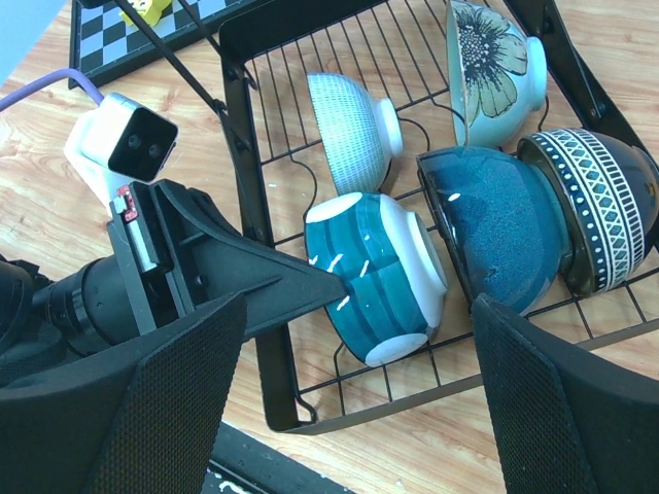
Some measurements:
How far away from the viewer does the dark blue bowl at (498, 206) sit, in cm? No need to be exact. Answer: Looks like 24 cm.
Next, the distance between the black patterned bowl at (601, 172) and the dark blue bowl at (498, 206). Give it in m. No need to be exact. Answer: It's about 0.06 m.
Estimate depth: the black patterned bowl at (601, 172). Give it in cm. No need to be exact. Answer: About 24 cm from the camera.
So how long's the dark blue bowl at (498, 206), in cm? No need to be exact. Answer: Around 10 cm, longest side.
